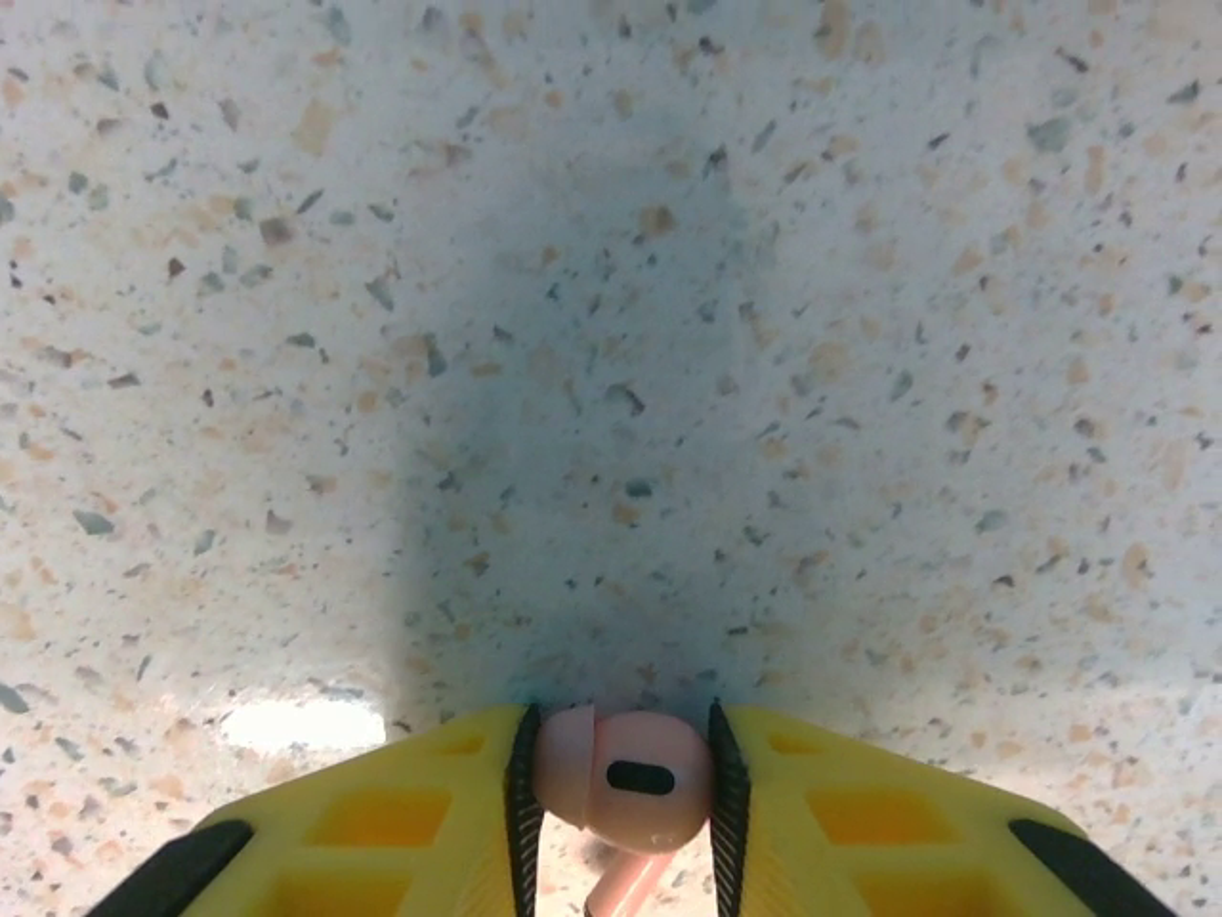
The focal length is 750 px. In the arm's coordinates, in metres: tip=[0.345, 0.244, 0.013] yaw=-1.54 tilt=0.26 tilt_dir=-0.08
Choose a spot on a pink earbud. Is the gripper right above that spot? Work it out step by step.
Pink earbud: at (625, 774)
Spot straight below the gripper: (624, 744)
Gap right in the image ≈ 0.000 m
Gap up in the image ≈ 0.000 m
Image right, in the arm's axes = (cos(yaw), sin(yaw)) = (cos(-1.54), sin(-1.54)) = (0.031, -1.000)
Image up, in the arm's axes = (-sin(yaw), cos(yaw)) = (1.000, 0.031)
Move = gap right * image right + gap up * image up = 0.000 * (0.031, -1.000) + 0.000 * (1.000, 0.031) = (0.000, 0.000) m
Goal = tip + move = (0.345, 0.244) + (0.000, 0.000) = (0.345, 0.244) m
Distance to move = sqrt(0.000^2 + 0.000^2) = 0.000 m
Lined up (within 0.02 m)? 0.000 < 0.02, so yes
